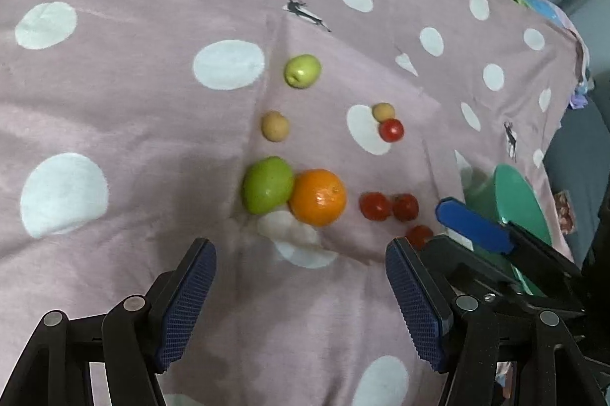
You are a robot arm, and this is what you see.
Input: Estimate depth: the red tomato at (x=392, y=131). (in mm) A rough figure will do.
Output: approximately 358 mm
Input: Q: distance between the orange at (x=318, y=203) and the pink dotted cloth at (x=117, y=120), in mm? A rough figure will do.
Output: approximately 169 mm
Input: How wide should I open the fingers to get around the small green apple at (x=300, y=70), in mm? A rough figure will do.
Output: approximately 41 mm
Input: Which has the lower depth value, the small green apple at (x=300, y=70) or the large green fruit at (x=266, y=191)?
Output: the large green fruit
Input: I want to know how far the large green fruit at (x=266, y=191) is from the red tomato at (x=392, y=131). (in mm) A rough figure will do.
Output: approximately 200 mm
